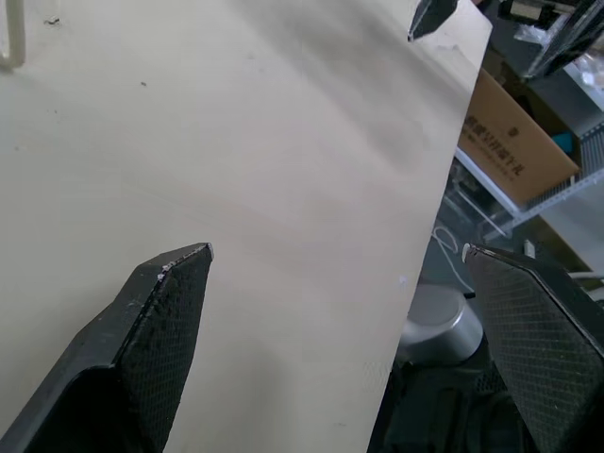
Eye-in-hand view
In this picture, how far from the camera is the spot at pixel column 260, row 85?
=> Around 19.4 centimeters
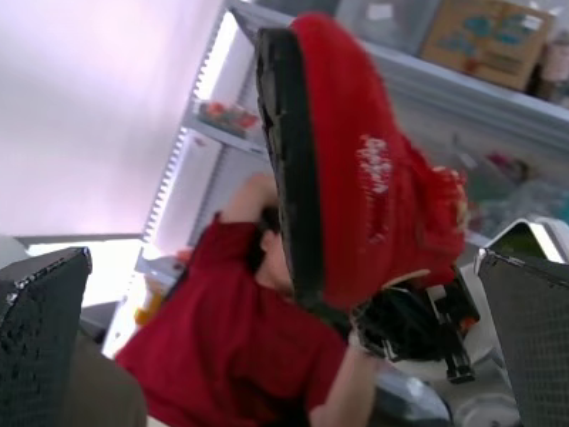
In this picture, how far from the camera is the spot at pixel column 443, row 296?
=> Around 28.8 centimeters
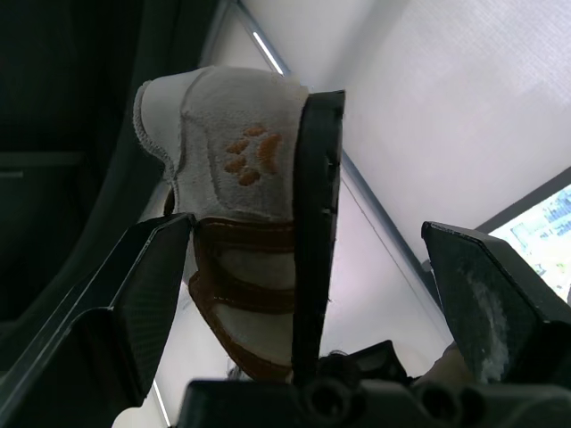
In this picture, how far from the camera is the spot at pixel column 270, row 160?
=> Around 9.1 centimeters
